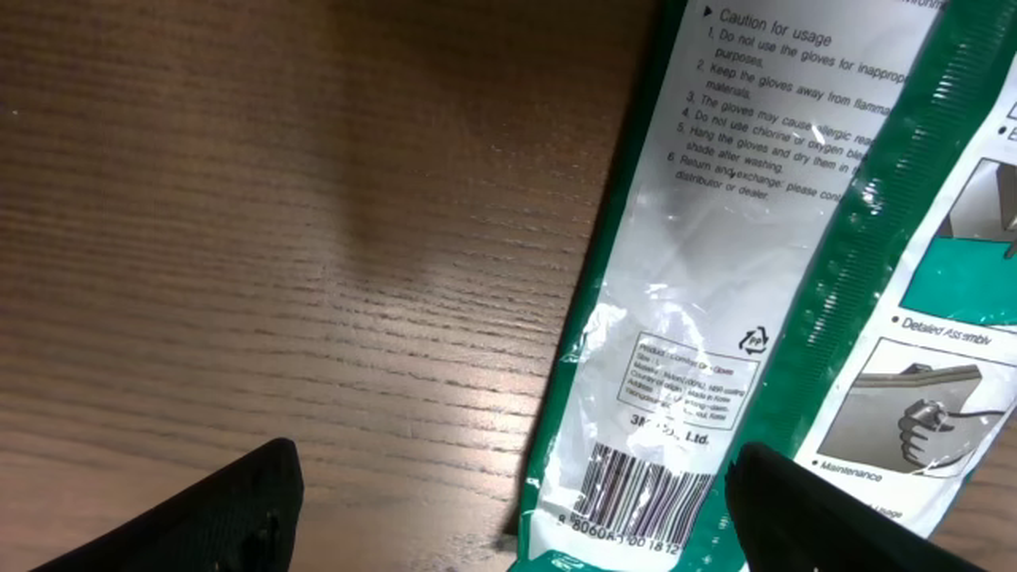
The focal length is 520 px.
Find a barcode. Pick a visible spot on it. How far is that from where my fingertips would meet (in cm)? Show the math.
Where the fingertips would meet: pixel (506, 469), depth ≈ 9.5 cm
Barcode: pixel (641, 501), depth ≈ 15.8 cm
Forward = object depth − fingertip depth = 15.8 − 9.5 = 6.3 cm
Right of the fingertips ≈ 4.1 cm
Down from the fingertips ≈ 3.2 cm
Total distance = √(forward² + right² + down²) = √(6.3² + 4.1² + 3.2²) = 8.2 cm
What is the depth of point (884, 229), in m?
0.126
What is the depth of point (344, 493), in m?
0.168
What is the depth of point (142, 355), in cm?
14.9
